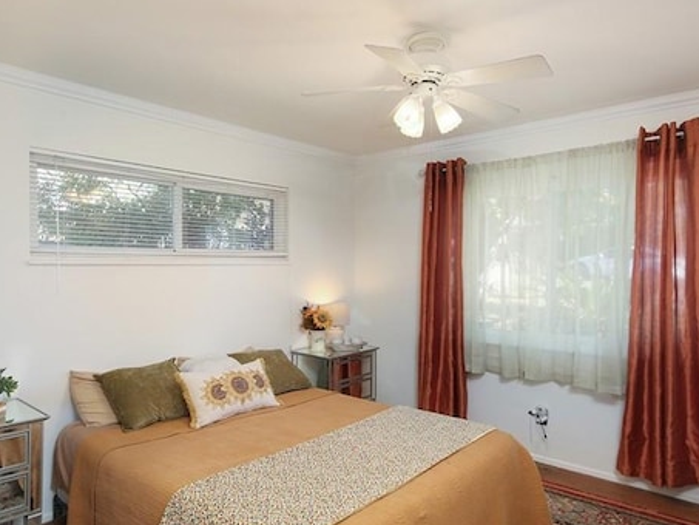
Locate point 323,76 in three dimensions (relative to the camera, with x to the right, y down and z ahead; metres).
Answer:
(-0.14, -0.99, 2.63)

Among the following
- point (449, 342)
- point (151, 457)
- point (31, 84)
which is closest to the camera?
point (151, 457)

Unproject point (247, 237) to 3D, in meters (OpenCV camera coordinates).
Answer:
(-0.79, -0.19, 3.84)

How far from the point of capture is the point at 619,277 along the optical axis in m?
3.11

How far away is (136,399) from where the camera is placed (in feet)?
8.81

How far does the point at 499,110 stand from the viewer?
2.29 m

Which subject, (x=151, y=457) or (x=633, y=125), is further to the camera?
(x=633, y=125)

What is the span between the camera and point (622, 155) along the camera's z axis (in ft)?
10.2

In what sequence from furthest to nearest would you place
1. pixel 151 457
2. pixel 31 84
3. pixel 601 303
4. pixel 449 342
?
pixel 449 342
pixel 601 303
pixel 31 84
pixel 151 457

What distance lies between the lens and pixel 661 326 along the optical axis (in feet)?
9.43

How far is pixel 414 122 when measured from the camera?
216 centimetres

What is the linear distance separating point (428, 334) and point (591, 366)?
123 centimetres

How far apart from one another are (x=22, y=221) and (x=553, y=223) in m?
3.26

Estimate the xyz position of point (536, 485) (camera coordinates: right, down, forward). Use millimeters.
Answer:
(929, 1108, 2364)

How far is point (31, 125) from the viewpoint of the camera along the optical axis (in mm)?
2692

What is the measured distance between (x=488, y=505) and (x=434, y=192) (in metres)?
2.48

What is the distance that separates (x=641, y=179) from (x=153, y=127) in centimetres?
309

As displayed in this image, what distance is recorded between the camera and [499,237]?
3.66m

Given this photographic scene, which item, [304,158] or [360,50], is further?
[304,158]

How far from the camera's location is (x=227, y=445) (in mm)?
2360

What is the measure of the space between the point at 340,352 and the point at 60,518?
2109mm

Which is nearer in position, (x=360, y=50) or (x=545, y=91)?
(x=360, y=50)

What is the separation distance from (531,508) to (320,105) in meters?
2.58
